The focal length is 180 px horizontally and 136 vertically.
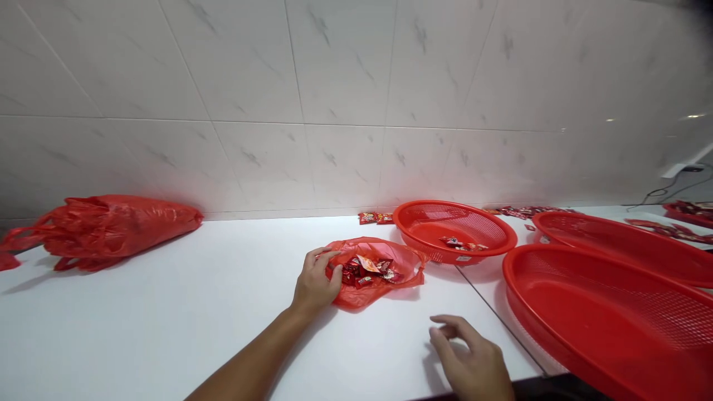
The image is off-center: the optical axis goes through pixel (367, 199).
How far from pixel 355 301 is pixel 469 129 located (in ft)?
2.49

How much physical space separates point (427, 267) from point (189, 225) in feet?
2.71

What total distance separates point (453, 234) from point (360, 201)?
1.282ft

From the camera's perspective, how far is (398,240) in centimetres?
60.2

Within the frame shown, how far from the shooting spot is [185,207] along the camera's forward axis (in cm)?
60.1

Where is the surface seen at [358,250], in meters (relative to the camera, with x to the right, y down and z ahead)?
(-0.027, 0.203, 0.529)

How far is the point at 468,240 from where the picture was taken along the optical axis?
60.6cm

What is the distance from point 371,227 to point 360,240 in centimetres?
22.1

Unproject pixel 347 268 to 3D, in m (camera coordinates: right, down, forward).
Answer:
(-0.049, 0.227, 0.438)

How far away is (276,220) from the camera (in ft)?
2.42

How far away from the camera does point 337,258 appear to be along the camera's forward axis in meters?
0.50

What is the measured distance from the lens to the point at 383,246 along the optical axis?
52.3 centimetres

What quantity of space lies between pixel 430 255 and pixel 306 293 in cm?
37.2

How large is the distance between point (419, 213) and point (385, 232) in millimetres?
222

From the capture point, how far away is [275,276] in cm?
53.7

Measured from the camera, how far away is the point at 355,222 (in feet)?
2.38

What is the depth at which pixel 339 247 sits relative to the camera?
430mm

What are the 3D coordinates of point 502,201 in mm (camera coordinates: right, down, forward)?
(677, 8, 882)
